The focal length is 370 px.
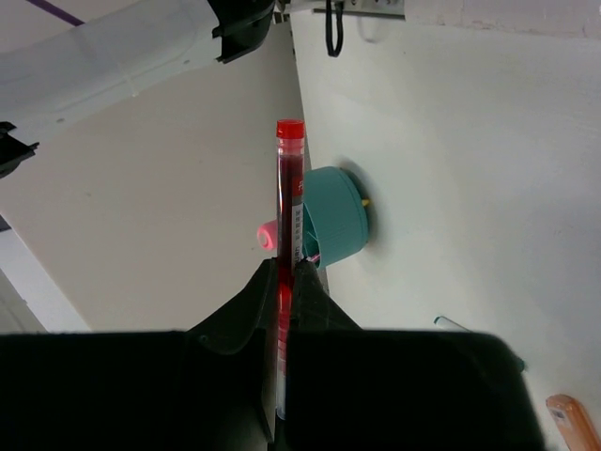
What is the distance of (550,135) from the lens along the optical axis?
0.241 metres

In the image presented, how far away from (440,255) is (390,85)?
0.634ft

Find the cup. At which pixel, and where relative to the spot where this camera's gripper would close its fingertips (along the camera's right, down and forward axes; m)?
(338,216), offset (0.055, -0.032, 0.363)

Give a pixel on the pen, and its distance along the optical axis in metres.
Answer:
[285, 196], 0.131 metres

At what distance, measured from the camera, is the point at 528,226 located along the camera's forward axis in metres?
0.283

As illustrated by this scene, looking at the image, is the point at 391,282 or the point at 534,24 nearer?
the point at 534,24

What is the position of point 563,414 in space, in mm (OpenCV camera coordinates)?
(213, 155, 299)

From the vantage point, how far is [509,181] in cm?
28.6

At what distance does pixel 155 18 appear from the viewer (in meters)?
0.298

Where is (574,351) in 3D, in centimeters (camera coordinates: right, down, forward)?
(20.9, 9.7, 28.2)

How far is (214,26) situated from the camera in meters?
0.314

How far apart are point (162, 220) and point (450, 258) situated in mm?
586

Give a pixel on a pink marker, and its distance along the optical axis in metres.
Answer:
[268, 234], 0.543 metres

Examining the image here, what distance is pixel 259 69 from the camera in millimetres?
701

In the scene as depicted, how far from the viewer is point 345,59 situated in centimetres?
46.2

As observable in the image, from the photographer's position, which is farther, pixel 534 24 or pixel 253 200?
pixel 253 200

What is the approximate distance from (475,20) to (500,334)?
28.1 centimetres

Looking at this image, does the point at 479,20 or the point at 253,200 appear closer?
the point at 479,20

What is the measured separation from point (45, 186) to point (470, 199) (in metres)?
0.690

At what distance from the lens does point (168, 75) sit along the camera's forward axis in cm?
33.9
